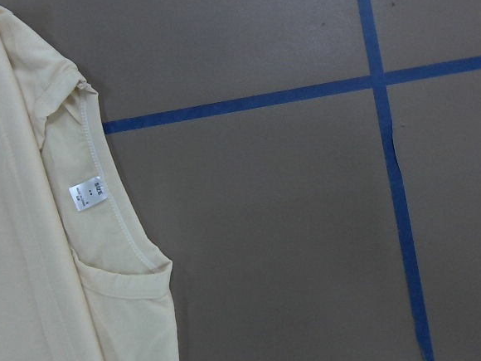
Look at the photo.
Measure the straight-line distance from the cloth near (73, 295) to the small white neck label near (88, 192). I need it in cm. -> 8.0
How wide is the small white neck label from the gripper's point of view in cm? -> 2.6
For this image, determine the depth of the cloth. I need it in cm. -> 29.6
